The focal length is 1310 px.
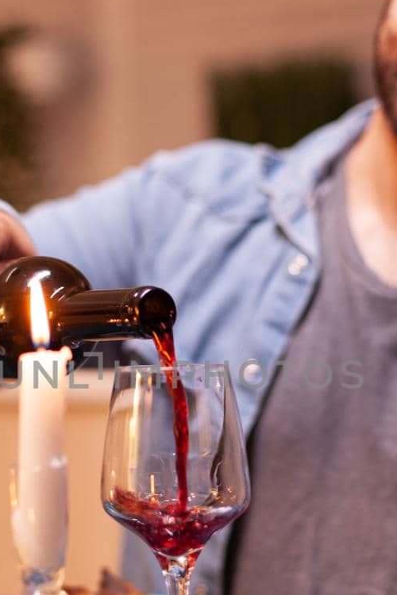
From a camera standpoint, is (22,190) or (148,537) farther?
(22,190)

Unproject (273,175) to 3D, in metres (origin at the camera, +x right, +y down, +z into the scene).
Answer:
(0.10, -0.17, 1.83)

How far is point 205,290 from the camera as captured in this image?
5.80ft

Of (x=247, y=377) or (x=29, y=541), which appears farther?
(x=247, y=377)

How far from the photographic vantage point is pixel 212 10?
3929 millimetres

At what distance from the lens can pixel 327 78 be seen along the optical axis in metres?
3.50

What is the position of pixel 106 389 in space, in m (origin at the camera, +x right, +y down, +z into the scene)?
(-0.19, 0.19, 2.76)

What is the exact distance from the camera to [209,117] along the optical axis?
3.88m

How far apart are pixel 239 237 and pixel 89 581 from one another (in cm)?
110

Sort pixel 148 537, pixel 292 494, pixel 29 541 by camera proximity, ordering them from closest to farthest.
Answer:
pixel 29 541 < pixel 148 537 < pixel 292 494

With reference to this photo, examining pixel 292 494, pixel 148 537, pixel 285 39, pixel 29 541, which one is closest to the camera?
pixel 29 541

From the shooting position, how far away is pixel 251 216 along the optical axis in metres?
1.79

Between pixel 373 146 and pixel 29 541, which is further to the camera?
pixel 373 146

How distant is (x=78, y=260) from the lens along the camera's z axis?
176cm

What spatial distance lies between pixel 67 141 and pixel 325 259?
102 inches

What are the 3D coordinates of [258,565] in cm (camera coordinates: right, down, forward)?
(8, 34, 164)

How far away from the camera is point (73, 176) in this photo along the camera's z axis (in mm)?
4186

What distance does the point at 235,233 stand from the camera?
1.78m

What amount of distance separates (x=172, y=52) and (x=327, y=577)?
264 centimetres

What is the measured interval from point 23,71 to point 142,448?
3392 millimetres

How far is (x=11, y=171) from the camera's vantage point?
4.16m

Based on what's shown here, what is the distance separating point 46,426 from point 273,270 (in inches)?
43.0

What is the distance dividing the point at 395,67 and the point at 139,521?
0.95 m
